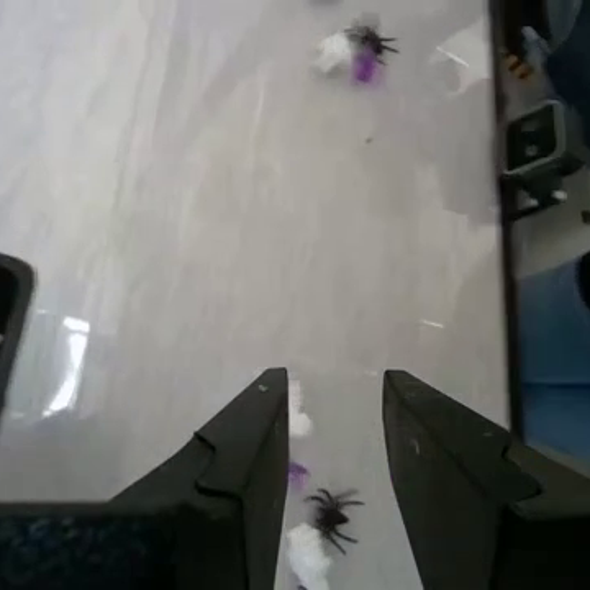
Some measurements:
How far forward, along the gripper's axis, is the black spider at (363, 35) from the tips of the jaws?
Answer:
~10.6 inches
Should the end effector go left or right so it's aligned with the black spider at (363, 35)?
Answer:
right
